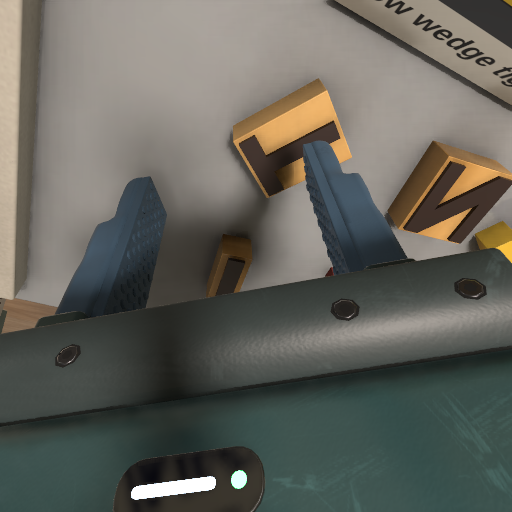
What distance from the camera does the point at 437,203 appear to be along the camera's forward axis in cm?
20.4

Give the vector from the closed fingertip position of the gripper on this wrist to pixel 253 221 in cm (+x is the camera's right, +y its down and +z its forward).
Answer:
(0.9, 0.9, 8.5)

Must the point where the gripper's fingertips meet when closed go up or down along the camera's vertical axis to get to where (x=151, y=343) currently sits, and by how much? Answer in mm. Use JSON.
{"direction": "down", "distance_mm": 47}

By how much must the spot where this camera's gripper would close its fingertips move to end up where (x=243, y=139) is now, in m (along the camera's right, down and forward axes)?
(0.004, -0.026, 0.027)

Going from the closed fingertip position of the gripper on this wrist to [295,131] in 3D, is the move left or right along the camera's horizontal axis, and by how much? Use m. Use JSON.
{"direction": "right", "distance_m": 0.030}

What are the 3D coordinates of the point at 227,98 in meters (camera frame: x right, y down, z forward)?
(-0.015, -0.081, 0.183)

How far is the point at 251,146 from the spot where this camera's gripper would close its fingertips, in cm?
3.6

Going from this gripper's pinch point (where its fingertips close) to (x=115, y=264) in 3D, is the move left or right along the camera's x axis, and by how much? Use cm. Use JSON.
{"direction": "left", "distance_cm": 3.1}

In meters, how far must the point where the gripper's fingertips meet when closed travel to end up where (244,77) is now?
0.064

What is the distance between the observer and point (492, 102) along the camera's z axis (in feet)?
0.628

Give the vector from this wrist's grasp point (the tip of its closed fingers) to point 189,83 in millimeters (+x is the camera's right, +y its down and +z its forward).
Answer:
(-23, -54, 28)

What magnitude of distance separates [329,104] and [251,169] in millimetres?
49

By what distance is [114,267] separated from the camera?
104 millimetres

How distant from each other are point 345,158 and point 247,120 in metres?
0.055

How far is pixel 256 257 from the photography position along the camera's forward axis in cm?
25.5

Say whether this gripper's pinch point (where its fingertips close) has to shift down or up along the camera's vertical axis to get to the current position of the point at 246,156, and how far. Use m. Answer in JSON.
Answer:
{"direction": "up", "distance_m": 0.019}

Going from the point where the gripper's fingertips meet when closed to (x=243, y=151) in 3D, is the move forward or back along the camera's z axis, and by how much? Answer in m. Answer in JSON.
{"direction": "forward", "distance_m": 0.028}

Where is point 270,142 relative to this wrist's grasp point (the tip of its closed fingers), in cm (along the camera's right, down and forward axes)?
(1.8, -2.5, 2.9)

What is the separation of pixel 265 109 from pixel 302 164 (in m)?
0.034

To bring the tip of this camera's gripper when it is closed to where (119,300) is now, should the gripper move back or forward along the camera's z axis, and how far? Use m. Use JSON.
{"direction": "back", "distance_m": 0.049}
